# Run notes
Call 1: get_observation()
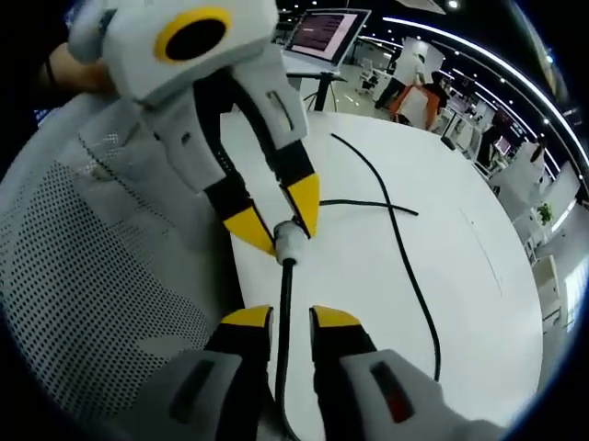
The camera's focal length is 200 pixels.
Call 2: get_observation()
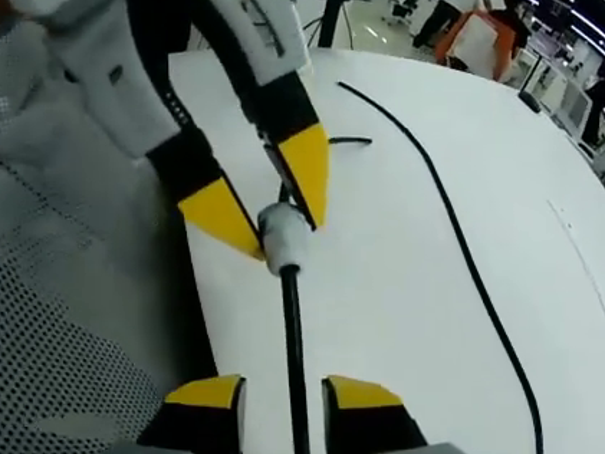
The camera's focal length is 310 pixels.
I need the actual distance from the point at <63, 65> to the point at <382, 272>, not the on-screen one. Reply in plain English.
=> That's roughly 25.9 centimetres.
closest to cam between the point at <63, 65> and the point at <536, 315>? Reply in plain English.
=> The point at <63, 65> is nearer.
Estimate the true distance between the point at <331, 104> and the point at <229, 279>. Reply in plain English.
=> Close to 29.6 centimetres.
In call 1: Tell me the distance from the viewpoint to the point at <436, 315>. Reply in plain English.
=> Close to 21.6 centimetres.
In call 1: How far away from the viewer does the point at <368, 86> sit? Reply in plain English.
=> 373.3 centimetres from the camera.
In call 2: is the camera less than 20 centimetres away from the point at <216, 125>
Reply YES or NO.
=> NO
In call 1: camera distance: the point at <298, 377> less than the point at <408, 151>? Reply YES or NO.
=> YES
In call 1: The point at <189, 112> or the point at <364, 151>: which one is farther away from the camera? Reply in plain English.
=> The point at <364, 151> is farther.
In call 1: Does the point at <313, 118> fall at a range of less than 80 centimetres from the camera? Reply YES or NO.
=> YES
